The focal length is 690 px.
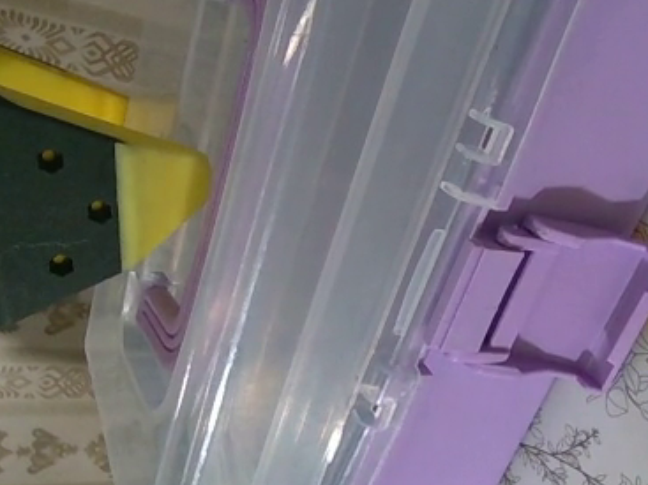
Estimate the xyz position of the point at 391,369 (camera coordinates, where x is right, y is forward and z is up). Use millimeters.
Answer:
(18, 181, -34)

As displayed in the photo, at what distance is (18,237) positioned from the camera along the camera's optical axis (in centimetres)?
18.0

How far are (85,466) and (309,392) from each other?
55.2 centimetres

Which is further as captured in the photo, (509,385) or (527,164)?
(509,385)

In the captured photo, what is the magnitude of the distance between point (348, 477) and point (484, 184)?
0.297 ft

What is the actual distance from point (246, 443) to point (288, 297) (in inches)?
1.71

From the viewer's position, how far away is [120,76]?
1.833ft

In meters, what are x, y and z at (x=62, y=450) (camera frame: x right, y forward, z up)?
(-0.240, 0.640, -0.192)

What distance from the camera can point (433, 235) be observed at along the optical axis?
0.551 ft

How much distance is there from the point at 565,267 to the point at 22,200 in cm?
14.2

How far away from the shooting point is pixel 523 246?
0.583ft

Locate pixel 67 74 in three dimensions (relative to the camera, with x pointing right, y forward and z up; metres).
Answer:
(-0.089, 0.254, 0.058)

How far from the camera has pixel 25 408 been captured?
61.3 cm

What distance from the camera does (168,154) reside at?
198 millimetres

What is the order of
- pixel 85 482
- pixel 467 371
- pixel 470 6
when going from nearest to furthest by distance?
1. pixel 470 6
2. pixel 467 371
3. pixel 85 482

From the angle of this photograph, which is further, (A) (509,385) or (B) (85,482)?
(B) (85,482)

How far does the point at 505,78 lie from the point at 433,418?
0.332ft

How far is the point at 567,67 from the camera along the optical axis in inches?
6.47

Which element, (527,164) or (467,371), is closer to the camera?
(527,164)

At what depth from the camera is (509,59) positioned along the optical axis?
0.15 meters

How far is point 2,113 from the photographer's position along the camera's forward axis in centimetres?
16.8

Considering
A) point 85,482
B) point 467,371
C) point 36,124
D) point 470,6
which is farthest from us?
point 85,482

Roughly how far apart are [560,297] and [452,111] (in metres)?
0.07
